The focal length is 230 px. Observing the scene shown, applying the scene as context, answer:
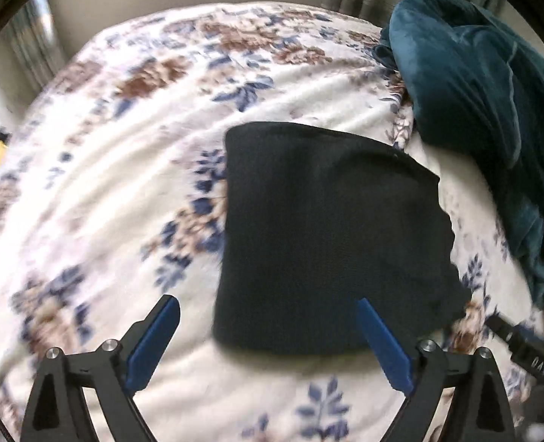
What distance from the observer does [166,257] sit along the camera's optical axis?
0.711 feet

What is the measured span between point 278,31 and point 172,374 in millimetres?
737

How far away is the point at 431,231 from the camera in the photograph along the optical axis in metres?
0.247

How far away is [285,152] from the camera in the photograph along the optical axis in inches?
10.14

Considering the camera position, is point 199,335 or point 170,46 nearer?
point 199,335

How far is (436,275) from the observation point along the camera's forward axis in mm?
222

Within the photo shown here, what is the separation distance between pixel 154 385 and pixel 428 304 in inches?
11.97

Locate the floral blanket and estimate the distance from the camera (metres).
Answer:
(115, 186), 0.237 metres

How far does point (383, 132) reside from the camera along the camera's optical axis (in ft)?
1.130

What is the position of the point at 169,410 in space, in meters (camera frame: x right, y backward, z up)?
(-0.098, -0.148, -0.180)

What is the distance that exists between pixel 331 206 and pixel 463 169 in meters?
0.354

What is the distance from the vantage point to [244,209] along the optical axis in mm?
238

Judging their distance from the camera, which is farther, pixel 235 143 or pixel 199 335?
pixel 235 143

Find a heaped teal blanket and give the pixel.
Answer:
[485,99]

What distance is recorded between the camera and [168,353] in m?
0.176

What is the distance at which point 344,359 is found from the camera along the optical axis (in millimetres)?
196

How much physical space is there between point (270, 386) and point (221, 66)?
1.638ft

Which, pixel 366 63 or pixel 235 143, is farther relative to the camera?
pixel 366 63

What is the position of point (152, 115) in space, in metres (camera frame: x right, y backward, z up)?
(-0.180, -0.292, 0.161)
